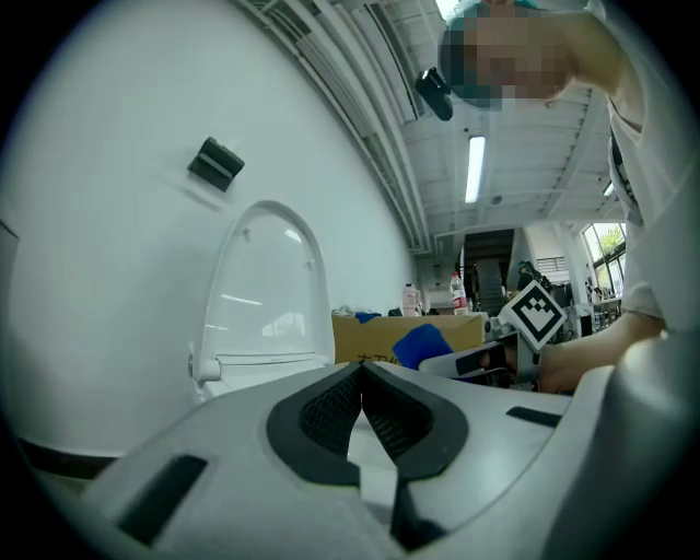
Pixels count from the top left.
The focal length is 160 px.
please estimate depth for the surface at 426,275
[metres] About 4.081 metres
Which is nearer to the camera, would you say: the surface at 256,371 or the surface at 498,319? The surface at 498,319
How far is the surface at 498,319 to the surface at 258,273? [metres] About 0.532 metres
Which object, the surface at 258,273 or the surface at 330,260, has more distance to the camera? The surface at 330,260
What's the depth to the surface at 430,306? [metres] About 3.867 metres
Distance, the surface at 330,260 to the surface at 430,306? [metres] About 3.565 metres
